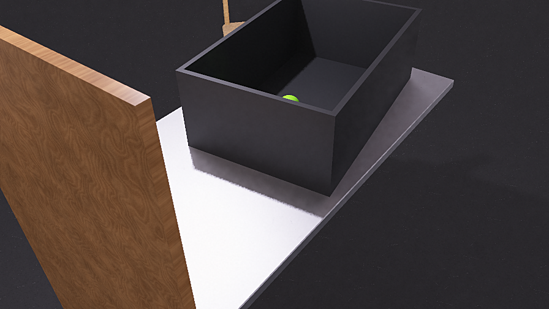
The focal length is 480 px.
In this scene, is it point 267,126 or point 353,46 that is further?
point 353,46

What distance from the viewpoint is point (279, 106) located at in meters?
1.00

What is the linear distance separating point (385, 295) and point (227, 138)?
1083mm

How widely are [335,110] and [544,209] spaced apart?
1715 millimetres

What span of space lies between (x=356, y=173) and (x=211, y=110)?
0.38 m

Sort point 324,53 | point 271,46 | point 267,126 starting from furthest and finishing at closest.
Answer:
1. point 324,53
2. point 271,46
3. point 267,126

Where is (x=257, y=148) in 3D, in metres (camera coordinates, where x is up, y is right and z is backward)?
(0.014, -0.039, -1.107)

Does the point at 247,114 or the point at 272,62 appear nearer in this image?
the point at 247,114

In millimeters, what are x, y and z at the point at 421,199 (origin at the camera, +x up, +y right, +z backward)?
(-214, 699, -2274)

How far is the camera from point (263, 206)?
1.06 m

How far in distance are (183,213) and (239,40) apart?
0.50 metres

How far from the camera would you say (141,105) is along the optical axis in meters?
0.48

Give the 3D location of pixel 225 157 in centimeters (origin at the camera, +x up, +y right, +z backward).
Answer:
(-0.8, -12.1, -118.6)

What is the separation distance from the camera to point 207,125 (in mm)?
1152

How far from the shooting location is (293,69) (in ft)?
5.02

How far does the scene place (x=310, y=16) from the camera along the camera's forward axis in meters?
1.52

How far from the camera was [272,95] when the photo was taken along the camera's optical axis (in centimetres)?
100.3

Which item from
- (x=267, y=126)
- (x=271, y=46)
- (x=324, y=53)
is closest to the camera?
(x=267, y=126)

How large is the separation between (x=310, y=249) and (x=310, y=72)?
860mm

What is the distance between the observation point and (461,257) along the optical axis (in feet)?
6.57

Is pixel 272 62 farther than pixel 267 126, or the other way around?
pixel 272 62

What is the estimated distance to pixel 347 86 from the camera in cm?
144.0

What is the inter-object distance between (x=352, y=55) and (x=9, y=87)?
107.5 centimetres
